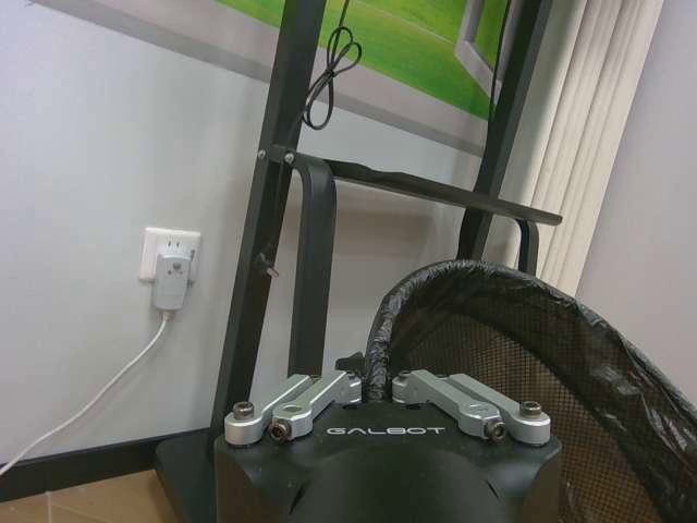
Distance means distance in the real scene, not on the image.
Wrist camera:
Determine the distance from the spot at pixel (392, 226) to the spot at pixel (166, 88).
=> 20.2 inches.
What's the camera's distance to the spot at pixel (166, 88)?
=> 24.1 inches.
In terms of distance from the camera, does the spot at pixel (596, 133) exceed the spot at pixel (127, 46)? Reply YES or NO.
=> YES.
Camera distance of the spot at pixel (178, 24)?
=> 23.6 inches.
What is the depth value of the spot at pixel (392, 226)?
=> 37.0 inches.
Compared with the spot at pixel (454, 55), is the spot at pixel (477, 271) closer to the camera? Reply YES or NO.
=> YES.
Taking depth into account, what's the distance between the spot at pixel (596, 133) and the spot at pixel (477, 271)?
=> 39.3 inches.
